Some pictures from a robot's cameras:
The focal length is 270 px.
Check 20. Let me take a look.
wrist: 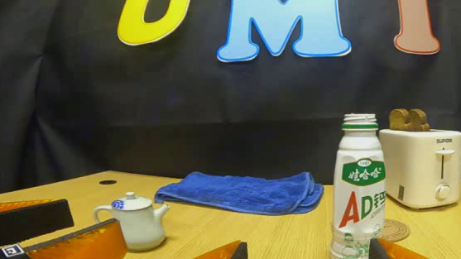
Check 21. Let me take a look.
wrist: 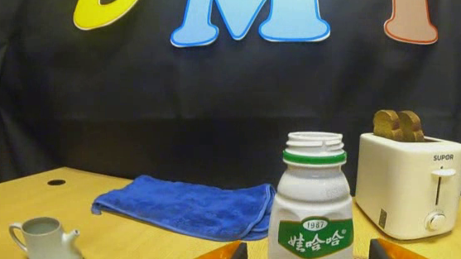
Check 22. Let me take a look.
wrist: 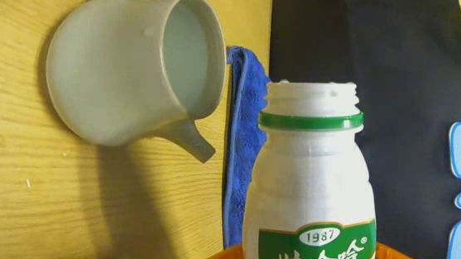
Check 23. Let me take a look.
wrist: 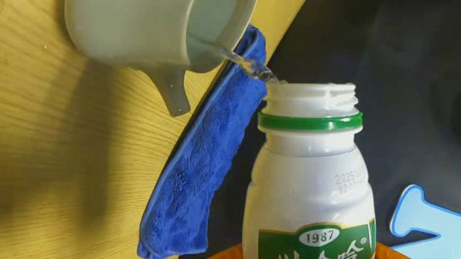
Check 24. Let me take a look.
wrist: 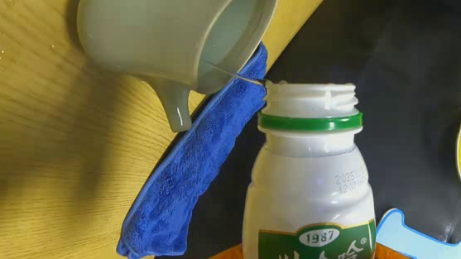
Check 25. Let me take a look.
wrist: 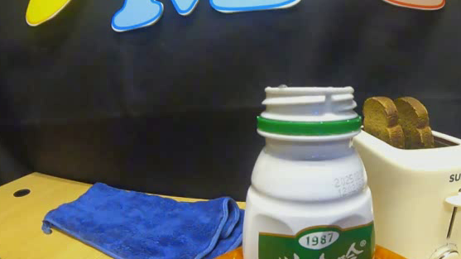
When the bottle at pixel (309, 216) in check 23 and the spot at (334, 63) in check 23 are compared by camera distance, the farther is the spot at (334, 63) in check 23.
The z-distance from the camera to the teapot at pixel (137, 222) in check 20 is 32.5 centimeters.
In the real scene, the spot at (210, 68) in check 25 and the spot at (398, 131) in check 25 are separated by 29.4 centimeters, point to point.
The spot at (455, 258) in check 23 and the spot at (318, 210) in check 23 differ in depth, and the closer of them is the spot at (318, 210) in check 23.
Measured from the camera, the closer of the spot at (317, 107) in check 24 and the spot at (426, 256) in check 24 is the spot at (317, 107) in check 24.
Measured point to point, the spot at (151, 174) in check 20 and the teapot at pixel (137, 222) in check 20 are 48.9 centimeters apart.
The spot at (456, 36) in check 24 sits 41.1 centimeters from the camera.
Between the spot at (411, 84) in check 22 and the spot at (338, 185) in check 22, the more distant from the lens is the spot at (411, 84) in check 22.
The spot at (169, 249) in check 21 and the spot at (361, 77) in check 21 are 49.9 centimeters apart.
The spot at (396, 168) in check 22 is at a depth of 37.3 centimeters.
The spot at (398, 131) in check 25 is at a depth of 23.5 centimeters.
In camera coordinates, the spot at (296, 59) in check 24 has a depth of 50.1 centimeters.
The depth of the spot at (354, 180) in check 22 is 8.0 centimeters.
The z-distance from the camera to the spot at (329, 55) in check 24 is 49.2 centimeters.
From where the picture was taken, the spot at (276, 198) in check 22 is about 8.4 centimeters away.
